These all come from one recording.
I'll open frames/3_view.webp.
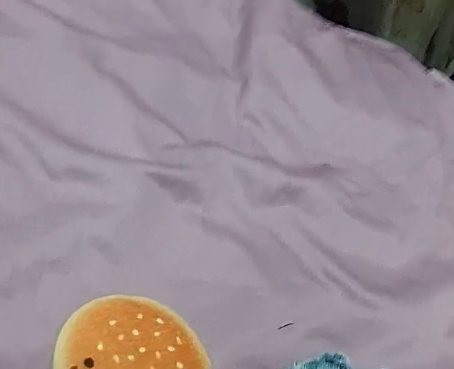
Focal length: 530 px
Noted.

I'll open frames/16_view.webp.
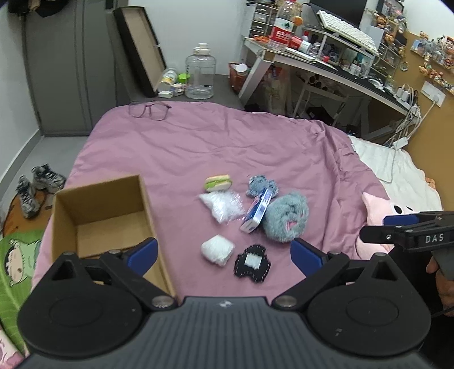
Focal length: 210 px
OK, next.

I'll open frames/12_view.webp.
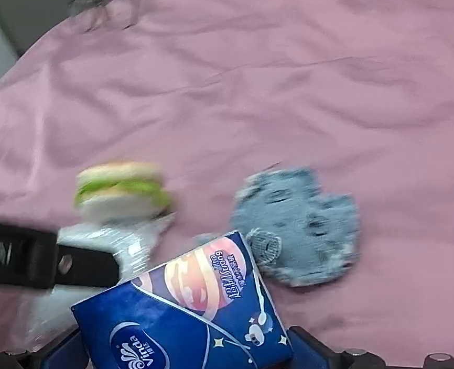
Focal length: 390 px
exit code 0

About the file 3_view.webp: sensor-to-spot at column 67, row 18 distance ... 0.328 meters
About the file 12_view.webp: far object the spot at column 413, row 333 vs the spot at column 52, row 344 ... The spot at column 413, row 333
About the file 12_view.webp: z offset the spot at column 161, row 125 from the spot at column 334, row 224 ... 0.118 meters
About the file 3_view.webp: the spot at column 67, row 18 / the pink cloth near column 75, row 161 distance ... 0.122 meters
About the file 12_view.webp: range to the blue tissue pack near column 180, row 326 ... 0.119 meters
